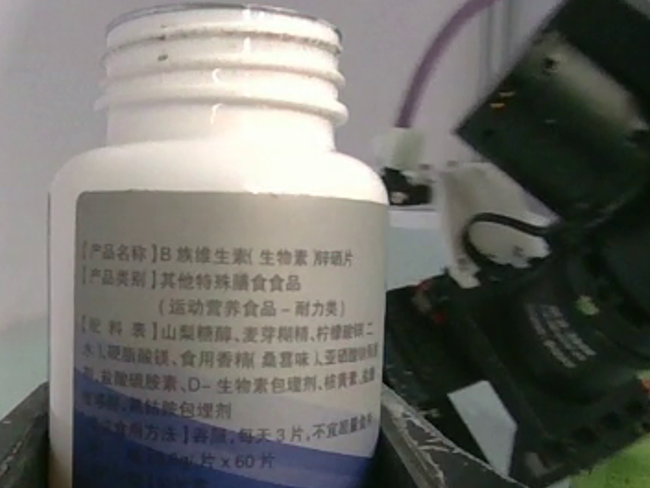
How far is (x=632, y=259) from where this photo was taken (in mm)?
286

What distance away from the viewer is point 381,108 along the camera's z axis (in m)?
0.904

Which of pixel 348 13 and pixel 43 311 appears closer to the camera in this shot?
pixel 43 311

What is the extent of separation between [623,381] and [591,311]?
0.036 metres

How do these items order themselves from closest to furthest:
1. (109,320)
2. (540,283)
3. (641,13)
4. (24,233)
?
1. (109,320)
2. (641,13)
3. (540,283)
4. (24,233)

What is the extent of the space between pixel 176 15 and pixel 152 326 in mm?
41

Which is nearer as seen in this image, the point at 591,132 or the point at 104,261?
the point at 104,261

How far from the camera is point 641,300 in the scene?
0.288 meters

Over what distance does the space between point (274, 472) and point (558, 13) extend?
0.214 metres

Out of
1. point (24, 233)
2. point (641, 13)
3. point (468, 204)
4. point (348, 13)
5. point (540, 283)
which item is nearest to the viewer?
point (641, 13)

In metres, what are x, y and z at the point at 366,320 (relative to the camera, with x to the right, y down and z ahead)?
(0.005, 0.011, 0.110)

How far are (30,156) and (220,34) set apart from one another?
2.045 feet

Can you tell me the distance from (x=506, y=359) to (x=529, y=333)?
0.014 meters

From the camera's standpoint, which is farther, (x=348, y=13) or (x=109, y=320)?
(x=348, y=13)

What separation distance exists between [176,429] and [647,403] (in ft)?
0.984

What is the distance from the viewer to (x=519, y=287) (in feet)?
1.092

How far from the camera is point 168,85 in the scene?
0.104m

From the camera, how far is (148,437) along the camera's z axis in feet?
0.320

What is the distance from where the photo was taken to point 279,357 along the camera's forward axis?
100 millimetres

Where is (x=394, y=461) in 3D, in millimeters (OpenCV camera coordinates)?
(10, 31, 114)

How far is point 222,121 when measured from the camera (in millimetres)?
104

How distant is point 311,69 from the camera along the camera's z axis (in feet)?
0.358

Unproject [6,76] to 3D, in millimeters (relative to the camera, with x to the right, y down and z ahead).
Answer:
(-265, -139, 643)
